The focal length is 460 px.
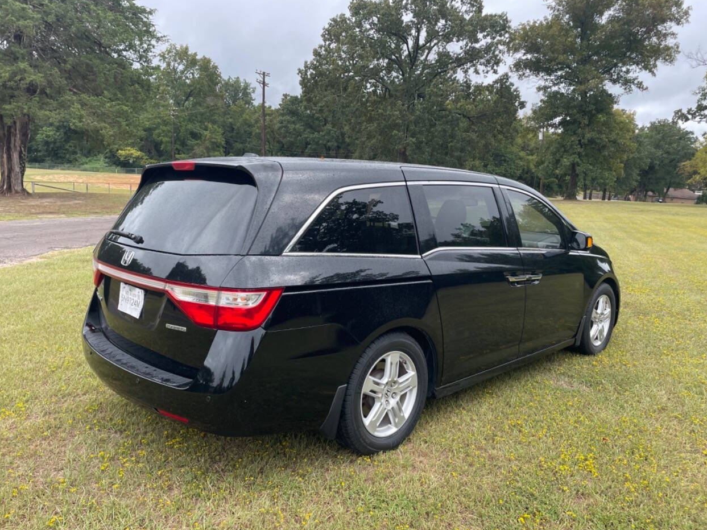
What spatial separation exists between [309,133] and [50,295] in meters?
63.6

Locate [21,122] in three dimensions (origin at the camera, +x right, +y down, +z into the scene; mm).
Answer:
(-19114, -8213, 26607)

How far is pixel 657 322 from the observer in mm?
5537

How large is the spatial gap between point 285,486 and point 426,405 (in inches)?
52.5

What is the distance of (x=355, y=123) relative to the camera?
41.3m

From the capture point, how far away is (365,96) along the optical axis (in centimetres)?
3998

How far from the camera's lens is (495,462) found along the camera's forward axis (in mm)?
2659

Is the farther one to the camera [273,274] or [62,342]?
[62,342]

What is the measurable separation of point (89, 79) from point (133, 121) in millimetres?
3017

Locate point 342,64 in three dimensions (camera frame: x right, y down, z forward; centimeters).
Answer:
(-95, -1674, 3852)

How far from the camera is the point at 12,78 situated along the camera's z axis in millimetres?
22686

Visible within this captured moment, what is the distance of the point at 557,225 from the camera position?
400 centimetres

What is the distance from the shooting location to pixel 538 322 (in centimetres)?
368

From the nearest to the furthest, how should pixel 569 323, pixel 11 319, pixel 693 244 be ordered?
pixel 569 323 < pixel 11 319 < pixel 693 244

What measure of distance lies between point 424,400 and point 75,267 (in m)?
7.20

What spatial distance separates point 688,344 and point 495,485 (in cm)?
357

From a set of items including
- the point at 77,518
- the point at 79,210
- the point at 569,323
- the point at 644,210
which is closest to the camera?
the point at 77,518

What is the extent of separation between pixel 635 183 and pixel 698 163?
35.5 metres

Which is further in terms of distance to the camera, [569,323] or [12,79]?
[12,79]

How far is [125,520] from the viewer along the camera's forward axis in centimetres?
216

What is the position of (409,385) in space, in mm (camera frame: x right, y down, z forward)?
(348, 744, 2843)

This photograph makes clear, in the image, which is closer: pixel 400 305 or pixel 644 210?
pixel 400 305

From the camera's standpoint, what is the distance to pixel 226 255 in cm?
222
